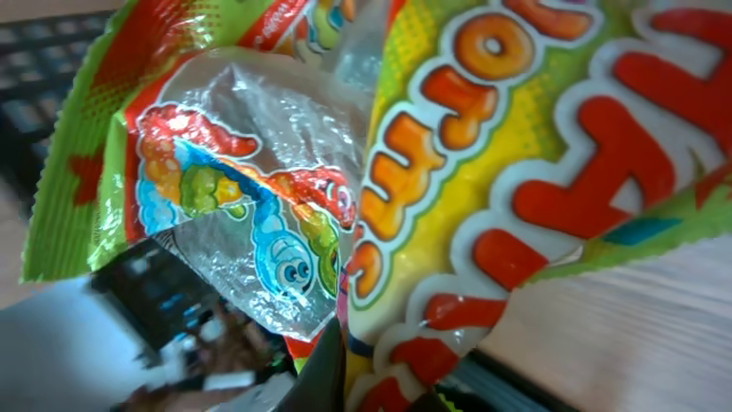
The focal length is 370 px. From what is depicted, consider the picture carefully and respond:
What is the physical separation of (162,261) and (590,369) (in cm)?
45.6

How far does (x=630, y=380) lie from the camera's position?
0.279 metres

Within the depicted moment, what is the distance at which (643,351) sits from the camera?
0.853ft

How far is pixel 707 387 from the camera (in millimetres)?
240

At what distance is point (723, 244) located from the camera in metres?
0.195

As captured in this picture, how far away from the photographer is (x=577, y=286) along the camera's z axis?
0.274 m

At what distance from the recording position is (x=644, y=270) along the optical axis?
0.233 metres

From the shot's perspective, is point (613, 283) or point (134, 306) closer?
point (613, 283)

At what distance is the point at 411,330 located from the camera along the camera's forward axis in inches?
2.85

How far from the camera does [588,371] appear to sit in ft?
1.000

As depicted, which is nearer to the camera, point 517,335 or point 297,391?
point 297,391

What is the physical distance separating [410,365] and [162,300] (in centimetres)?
47.0

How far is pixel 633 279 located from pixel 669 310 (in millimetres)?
26

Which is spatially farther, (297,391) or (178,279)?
(178,279)

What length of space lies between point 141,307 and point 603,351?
1.557 ft

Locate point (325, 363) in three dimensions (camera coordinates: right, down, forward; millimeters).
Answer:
(-7, 30, 70)

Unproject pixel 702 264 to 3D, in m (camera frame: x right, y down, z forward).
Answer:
(0.192, 0.034, 0.207)
